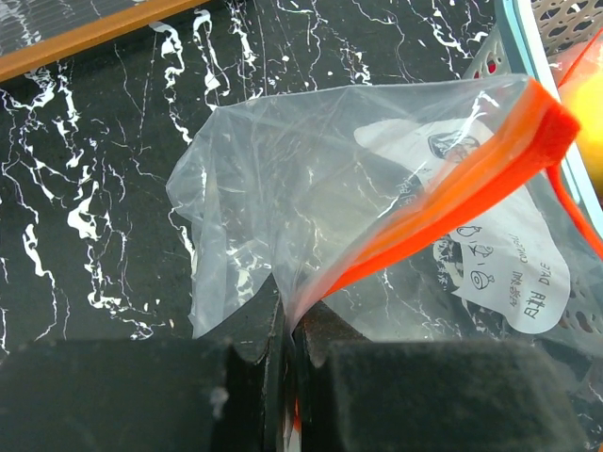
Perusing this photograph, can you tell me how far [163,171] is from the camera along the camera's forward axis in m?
0.36

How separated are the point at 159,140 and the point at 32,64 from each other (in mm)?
145

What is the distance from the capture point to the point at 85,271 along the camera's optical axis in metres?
0.35

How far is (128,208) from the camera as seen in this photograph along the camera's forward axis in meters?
0.35

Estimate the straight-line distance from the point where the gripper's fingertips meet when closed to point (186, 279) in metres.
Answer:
0.22

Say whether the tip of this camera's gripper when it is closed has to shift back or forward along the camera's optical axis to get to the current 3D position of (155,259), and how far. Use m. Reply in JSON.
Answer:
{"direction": "forward", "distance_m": 0.198}

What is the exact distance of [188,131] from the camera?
36.8 centimetres

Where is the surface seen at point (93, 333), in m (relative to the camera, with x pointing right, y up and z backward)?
(-0.185, -0.097, -0.337)

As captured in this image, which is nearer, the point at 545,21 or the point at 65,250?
the point at 545,21

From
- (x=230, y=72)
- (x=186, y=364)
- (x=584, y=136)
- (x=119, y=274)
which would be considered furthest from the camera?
(x=230, y=72)

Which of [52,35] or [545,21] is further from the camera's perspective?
[52,35]

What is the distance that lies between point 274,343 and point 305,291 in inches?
1.53

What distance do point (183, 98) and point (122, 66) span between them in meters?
0.08

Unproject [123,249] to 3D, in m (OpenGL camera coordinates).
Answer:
(-0.162, -0.019, -0.349)

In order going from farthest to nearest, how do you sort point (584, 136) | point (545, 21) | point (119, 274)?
point (119, 274) > point (545, 21) > point (584, 136)

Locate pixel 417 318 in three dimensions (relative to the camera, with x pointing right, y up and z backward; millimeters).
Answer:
(112, -82, -336)

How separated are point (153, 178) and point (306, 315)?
0.31m

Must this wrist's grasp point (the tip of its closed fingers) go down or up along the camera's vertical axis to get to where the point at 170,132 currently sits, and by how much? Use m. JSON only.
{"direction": "up", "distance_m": 0.115}

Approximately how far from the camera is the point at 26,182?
0.36 metres

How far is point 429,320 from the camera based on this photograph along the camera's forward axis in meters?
0.34

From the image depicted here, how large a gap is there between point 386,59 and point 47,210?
1.216 ft

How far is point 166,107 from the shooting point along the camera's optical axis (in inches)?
14.64

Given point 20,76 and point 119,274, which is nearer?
point 119,274

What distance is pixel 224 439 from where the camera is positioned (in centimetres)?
3.9

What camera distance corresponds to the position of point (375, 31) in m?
0.38

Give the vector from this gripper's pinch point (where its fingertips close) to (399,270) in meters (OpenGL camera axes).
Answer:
(0.099, -0.020, -0.194)

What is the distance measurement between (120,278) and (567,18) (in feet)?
1.43
